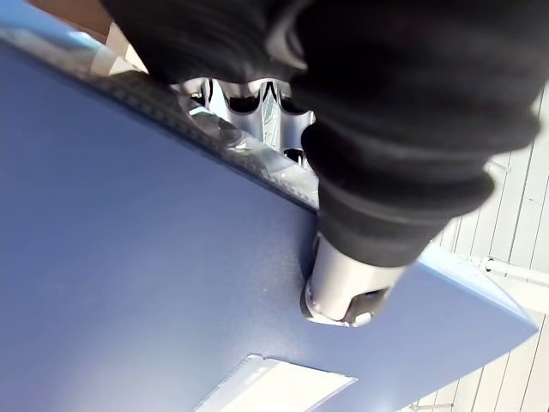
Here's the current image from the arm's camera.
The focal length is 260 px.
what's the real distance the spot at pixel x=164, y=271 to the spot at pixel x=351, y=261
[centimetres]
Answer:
7.9 cm
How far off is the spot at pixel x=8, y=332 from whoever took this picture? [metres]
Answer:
0.118 m
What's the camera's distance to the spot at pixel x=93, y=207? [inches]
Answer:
3.7 in
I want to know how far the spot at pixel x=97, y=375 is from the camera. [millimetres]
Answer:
140 mm
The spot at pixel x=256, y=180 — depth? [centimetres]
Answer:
9.4 cm
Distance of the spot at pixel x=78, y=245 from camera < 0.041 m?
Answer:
No
